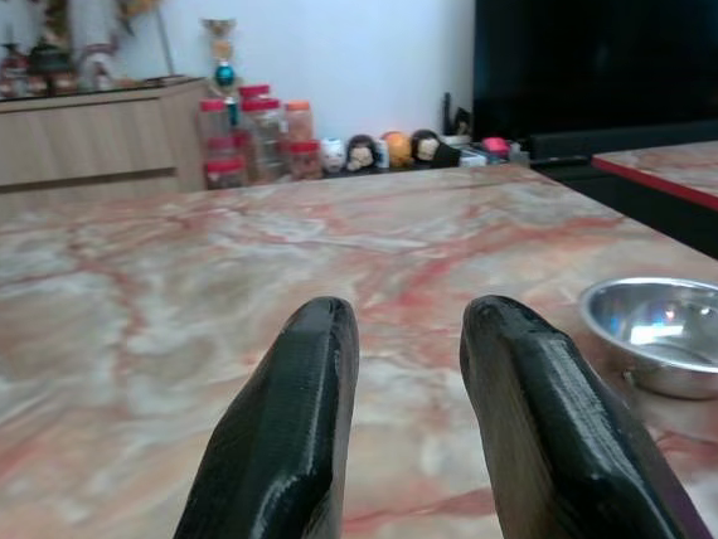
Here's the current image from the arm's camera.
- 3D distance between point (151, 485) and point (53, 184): 105.8 centimetres
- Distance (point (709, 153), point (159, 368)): 99.9 centimetres
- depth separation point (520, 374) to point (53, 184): 105.9 centimetres
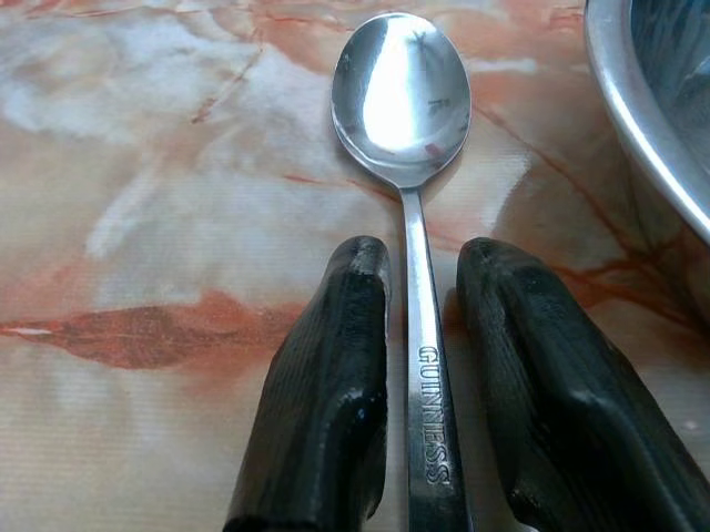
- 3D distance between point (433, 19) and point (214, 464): 16.7 centimetres
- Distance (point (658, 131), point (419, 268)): 5.7 centimetres
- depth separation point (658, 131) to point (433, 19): 9.8 centimetres
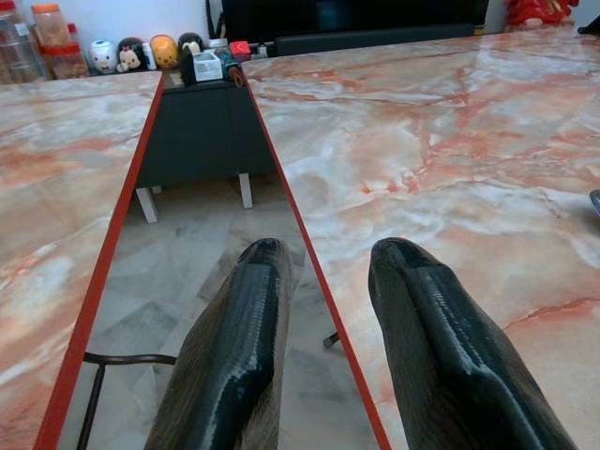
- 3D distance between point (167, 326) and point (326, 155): 89.1 centimetres
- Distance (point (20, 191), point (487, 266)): 42.1 centimetres
